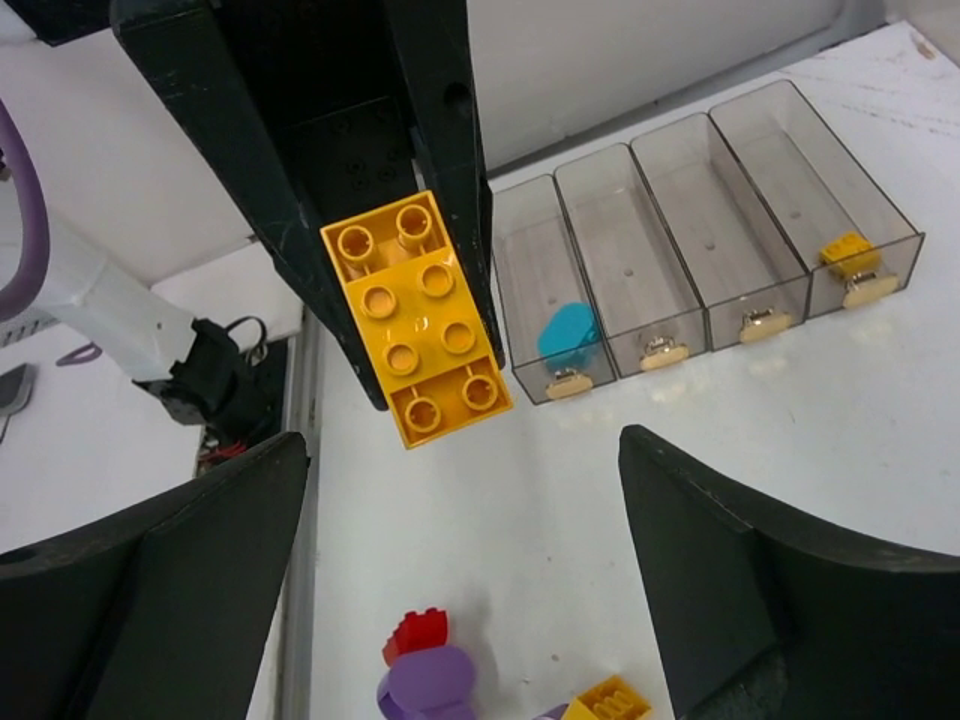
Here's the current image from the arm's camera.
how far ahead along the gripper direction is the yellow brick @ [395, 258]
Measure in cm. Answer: Looks like 5.0 cm.
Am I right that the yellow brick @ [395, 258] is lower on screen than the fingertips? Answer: No.
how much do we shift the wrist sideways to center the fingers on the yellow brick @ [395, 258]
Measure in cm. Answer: From here, 1.9 cm to the left.
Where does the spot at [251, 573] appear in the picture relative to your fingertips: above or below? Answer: The spot at [251, 573] appears below the fingertips in the picture.
